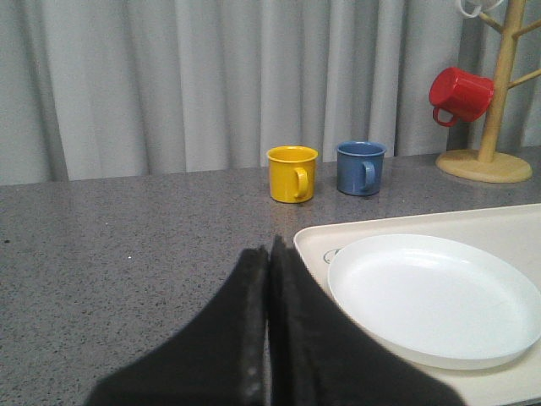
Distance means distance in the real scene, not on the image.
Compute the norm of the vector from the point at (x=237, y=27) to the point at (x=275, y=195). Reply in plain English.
Looks like 29.8 cm.
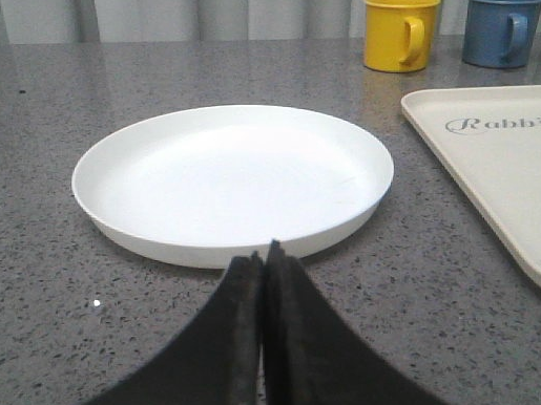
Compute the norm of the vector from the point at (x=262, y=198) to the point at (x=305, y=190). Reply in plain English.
Looks like 2.8 cm.
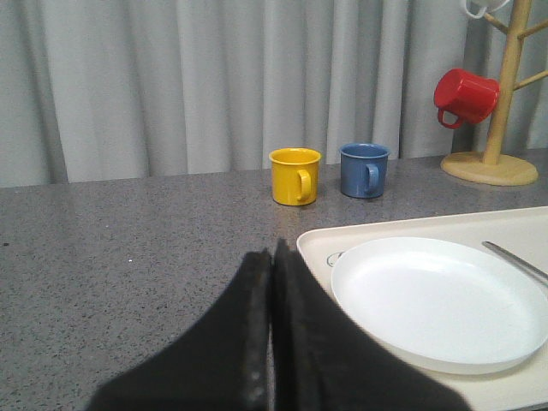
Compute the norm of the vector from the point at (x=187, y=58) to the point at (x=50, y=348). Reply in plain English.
Looks like 48.1 cm.
